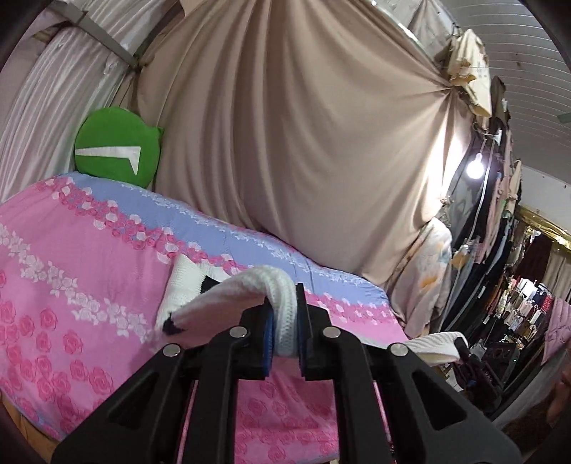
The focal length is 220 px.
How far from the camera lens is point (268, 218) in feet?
2.620

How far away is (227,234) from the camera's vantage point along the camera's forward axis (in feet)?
2.160

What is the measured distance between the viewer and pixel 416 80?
60.1 cm

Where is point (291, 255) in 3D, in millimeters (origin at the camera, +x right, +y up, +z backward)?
(21, -80, -806)

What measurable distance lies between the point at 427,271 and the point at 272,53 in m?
1.045

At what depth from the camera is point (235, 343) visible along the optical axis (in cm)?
7.1

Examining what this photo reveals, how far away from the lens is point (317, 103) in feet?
1.930

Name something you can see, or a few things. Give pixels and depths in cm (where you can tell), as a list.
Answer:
- green cushion (116,153): 48.9 cm
- bed (71,285)
- beige curtain (303,142): 65.0 cm

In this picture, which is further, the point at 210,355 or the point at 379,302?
the point at 379,302

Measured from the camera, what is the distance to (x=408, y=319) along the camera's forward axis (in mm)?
819

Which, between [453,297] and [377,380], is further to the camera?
[453,297]

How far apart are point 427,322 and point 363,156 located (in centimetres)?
77.4

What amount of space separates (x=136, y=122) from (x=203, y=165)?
28.9cm

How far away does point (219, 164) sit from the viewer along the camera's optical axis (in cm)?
68.8

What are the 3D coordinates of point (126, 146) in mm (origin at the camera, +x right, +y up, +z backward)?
(-494, 271, -509)

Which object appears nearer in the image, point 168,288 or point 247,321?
point 247,321

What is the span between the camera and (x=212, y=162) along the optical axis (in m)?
0.682

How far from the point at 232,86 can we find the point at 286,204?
17.52 inches
